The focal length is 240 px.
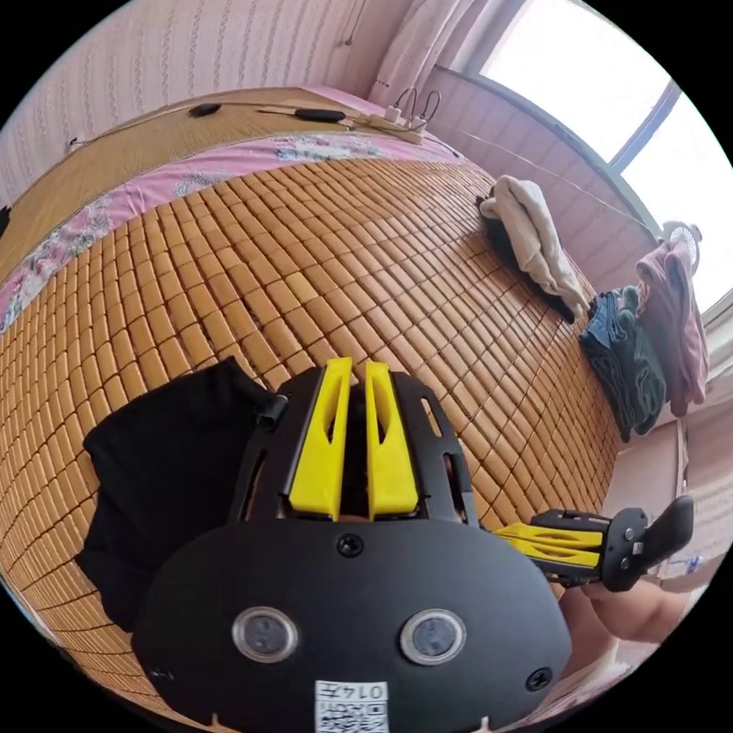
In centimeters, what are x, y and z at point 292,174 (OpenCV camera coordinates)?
(-11.7, -30.7, 29.3)

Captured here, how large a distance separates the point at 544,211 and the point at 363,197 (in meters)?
0.321

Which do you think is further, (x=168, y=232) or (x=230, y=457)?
(x=168, y=232)

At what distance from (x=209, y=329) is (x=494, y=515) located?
1.091 ft

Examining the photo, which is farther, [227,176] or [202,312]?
[227,176]

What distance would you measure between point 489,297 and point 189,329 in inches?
14.78

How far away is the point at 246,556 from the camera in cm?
4.1

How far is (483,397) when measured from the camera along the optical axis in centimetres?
24.7

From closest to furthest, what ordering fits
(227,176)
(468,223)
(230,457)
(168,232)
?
1. (230,457)
2. (168,232)
3. (227,176)
4. (468,223)

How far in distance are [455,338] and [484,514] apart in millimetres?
195

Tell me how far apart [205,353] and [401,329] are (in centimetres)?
19.1

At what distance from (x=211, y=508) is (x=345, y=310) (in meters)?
0.210

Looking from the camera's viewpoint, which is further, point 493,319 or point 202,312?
point 493,319

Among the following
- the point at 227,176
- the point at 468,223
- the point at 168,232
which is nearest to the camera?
the point at 168,232

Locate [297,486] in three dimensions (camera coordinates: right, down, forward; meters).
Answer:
(-0.020, 0.036, 0.064)

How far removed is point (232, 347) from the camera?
18.5 centimetres

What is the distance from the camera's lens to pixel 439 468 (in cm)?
7.0

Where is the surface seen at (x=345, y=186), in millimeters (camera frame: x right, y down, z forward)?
(-33, -292, 317)

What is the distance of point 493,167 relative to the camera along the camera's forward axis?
880 millimetres

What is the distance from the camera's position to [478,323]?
0.935 ft

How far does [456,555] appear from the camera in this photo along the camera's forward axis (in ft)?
0.144

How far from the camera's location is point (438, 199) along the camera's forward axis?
1.260ft

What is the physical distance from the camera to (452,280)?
0.300 m
